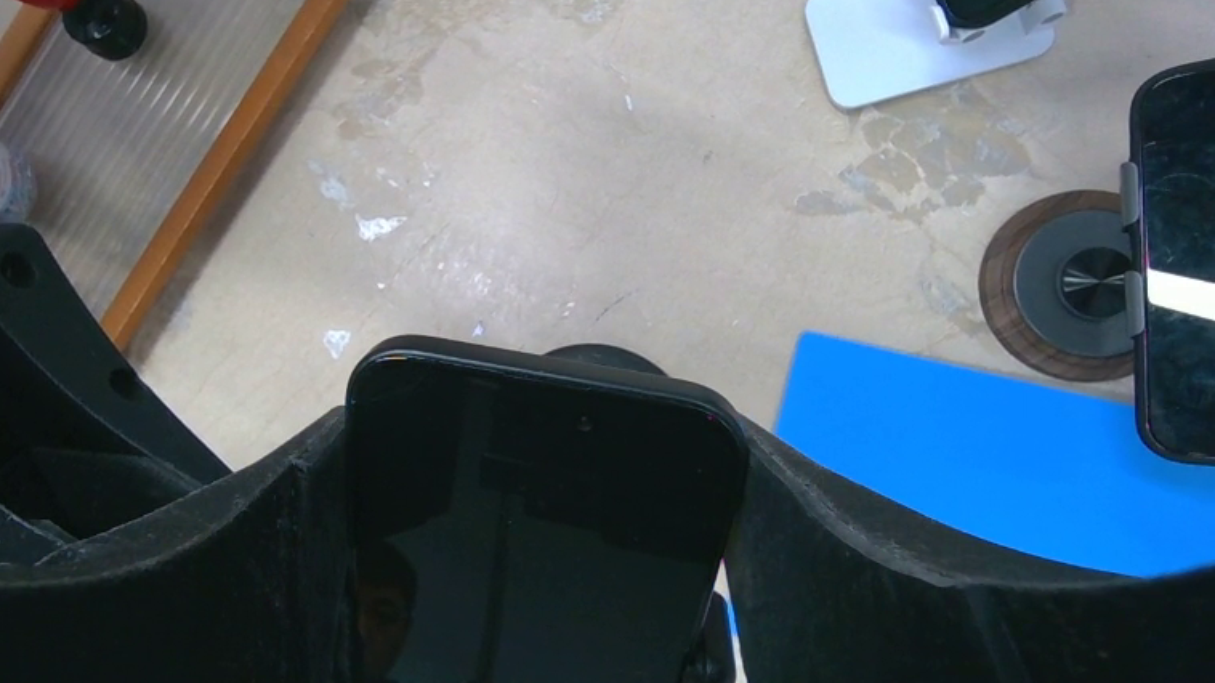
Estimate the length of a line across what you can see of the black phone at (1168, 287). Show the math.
Real size ≈ 14.6 cm
Edges: (1168, 71), (1168, 457)
Size in the image = 457 - 71 = 386 px
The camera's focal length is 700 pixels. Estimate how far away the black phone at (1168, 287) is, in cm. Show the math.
Depth = focal length × real size / size in the image = 700 × 14.6 / 386 = 26.5 cm
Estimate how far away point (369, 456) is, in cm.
12.8
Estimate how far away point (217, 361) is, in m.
0.417
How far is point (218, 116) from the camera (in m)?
0.419
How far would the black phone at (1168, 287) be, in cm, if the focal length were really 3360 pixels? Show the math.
Depth = focal length × real size / size in the image = 3360 × 14.6 / 386 = 127.1 cm
